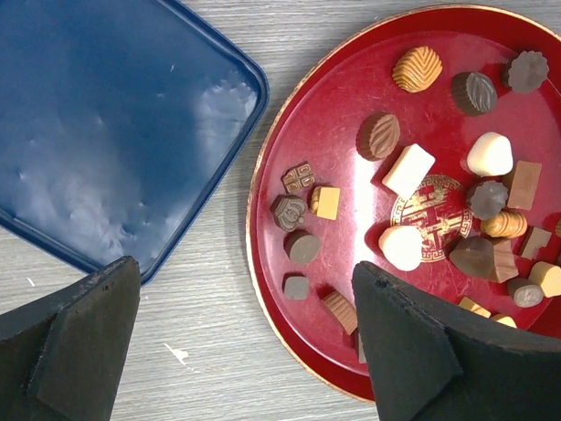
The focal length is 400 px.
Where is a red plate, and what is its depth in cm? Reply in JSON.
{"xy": [559, 122], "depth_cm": 31.3}
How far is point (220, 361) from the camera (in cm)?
31.4
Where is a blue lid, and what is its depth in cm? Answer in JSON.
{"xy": [88, 105], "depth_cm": 26.7}
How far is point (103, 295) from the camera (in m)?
0.114
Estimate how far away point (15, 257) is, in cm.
28.0
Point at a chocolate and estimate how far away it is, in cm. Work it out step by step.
Location: (475, 98)
Edges: (467, 72), (481, 114)
Span in the image = sqrt((481 - 467)^2 + (114 - 72)^2) = 44 px
Actual span ≈ 3.2 cm
Depth = focal length * actual span / span in the image = 400 * 3.2 / 44 = 29.1 cm
